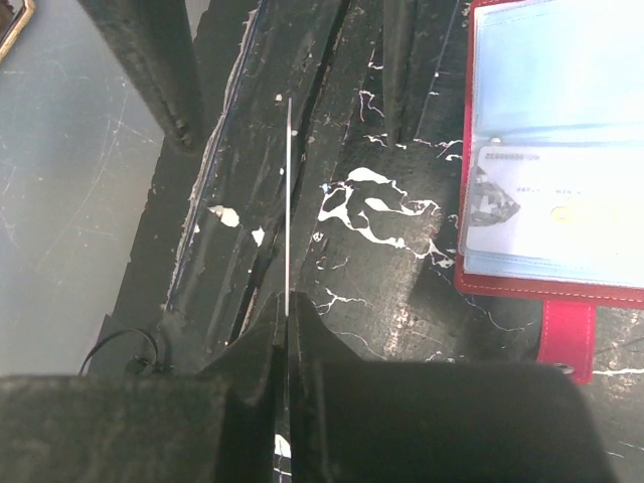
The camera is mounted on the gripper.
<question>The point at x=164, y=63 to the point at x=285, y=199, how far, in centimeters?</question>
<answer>20.9</answer>
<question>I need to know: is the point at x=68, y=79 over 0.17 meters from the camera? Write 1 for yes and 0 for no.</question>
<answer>1</answer>
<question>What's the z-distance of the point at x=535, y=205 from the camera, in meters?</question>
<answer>0.217</answer>
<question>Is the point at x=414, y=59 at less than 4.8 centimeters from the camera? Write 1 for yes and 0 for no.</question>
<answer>0</answer>
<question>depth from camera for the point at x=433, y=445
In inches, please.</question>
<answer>1.4</answer>
